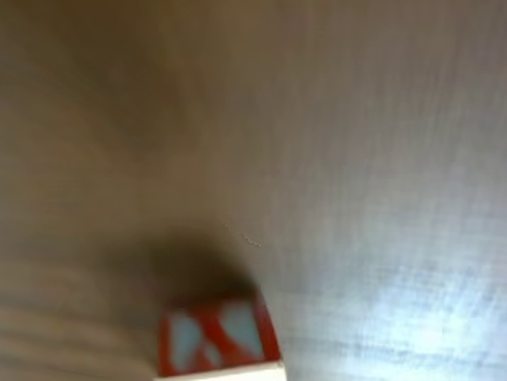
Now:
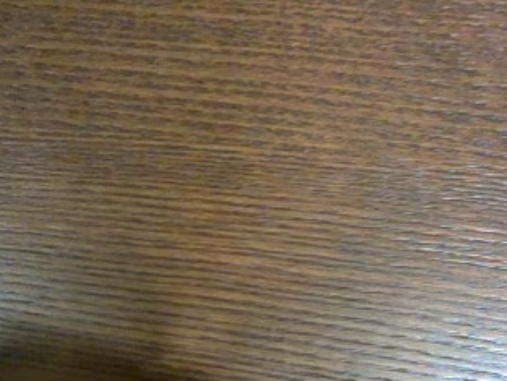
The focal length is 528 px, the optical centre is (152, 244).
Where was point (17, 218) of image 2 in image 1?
out of view
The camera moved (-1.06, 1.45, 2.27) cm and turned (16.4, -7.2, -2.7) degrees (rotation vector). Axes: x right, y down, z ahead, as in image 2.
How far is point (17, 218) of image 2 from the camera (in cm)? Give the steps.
In image 1: out of view, so can't triangulate
Depth ≈ 12.0 cm
